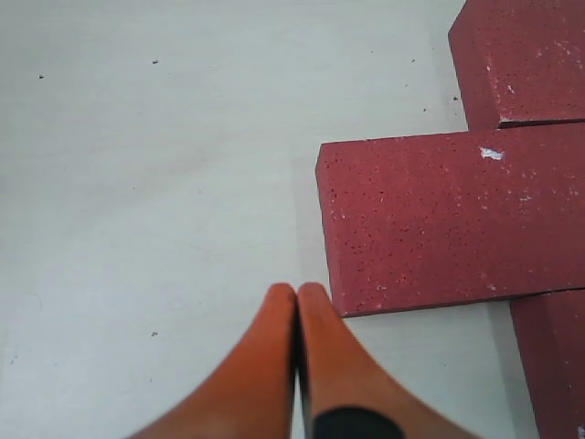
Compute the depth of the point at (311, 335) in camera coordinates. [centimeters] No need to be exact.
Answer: 9
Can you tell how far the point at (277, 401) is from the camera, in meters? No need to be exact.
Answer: 0.07
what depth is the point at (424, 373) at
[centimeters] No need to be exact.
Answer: 32
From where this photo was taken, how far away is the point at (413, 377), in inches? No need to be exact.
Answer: 12
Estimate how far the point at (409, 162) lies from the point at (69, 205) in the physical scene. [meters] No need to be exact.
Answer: 0.25
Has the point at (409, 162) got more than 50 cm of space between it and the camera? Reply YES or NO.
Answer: NO
